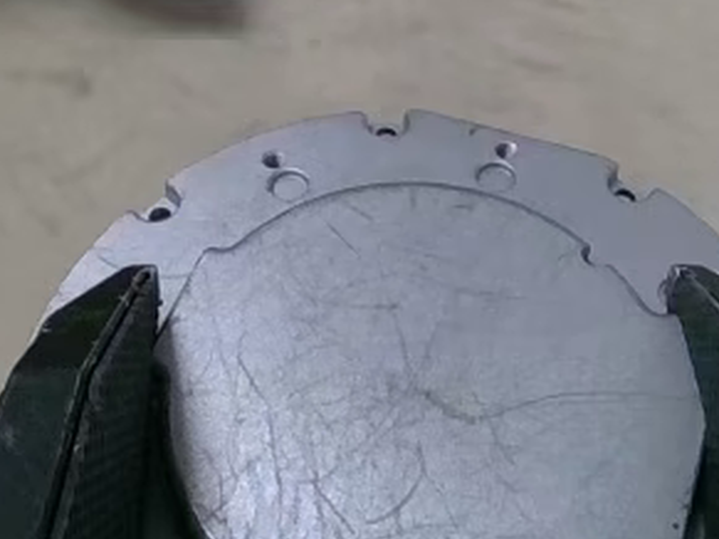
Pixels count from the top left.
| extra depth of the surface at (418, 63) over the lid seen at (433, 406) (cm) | 8.9 |
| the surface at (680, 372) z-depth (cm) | 10.0 |
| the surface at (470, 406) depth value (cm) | 9.7 |
